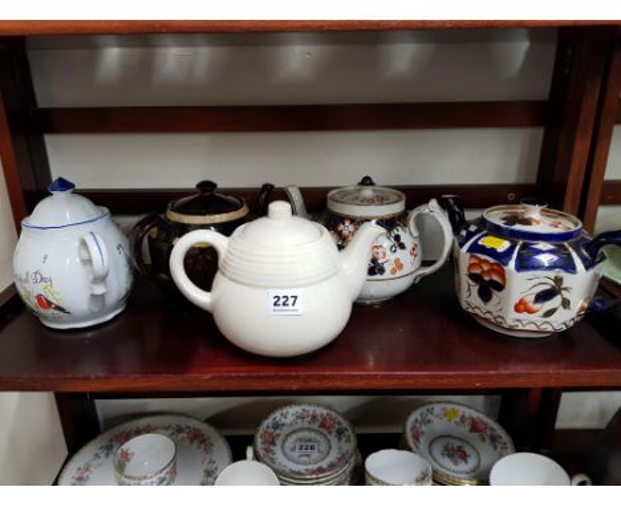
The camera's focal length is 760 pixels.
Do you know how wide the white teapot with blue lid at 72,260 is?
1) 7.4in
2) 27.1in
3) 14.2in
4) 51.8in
1
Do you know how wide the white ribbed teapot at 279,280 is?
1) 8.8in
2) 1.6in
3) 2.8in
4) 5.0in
1
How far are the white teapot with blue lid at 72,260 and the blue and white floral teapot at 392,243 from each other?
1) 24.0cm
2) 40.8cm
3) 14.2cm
2
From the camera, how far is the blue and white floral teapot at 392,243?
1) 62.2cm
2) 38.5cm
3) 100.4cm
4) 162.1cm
3
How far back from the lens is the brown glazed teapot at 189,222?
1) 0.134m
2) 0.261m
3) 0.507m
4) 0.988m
4
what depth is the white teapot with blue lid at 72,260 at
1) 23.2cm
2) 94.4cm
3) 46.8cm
2
